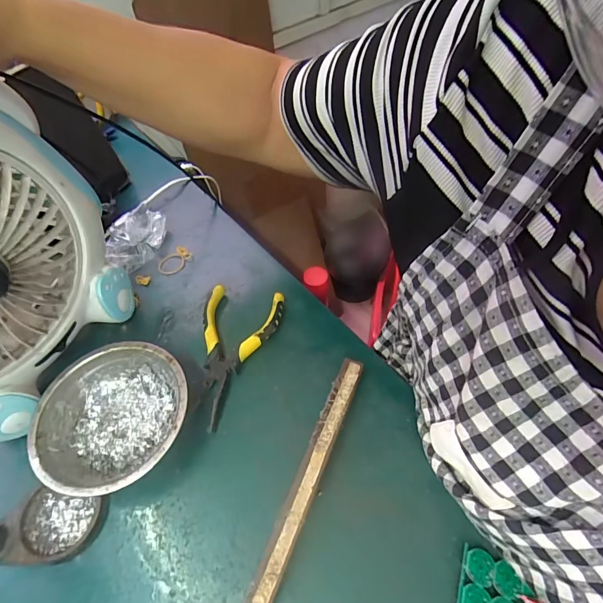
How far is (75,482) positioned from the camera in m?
0.291

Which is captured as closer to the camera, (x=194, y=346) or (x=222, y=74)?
(x=222, y=74)

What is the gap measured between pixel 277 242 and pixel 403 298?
2.533 ft

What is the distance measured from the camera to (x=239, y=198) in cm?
82.0

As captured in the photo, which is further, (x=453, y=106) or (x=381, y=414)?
(x=381, y=414)

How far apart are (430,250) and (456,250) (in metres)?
0.016

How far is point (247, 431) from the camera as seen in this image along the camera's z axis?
333mm

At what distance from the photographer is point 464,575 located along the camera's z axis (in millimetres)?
263

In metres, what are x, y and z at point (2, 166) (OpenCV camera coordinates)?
(-0.218, -0.099, 0.271)

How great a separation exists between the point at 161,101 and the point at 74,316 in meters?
0.215

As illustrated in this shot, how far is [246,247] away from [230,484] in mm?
264

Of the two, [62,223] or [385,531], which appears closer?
[385,531]

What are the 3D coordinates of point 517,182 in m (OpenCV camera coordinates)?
(0.110, -0.060, 0.188)

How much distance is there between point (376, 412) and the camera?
338 millimetres

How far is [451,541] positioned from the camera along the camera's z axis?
0.277m

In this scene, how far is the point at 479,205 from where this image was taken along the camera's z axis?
200mm

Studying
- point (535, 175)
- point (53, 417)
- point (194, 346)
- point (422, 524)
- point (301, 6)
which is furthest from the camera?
point (301, 6)

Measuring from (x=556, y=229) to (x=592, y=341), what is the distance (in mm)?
67

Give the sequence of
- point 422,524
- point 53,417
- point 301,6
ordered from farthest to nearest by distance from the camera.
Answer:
point 301,6
point 53,417
point 422,524

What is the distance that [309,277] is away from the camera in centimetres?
91.4

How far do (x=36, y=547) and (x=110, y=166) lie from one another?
1.600 ft

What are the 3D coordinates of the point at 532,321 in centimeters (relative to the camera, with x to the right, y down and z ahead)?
(11.8, 1.0, 19.0)

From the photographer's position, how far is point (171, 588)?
27.5cm
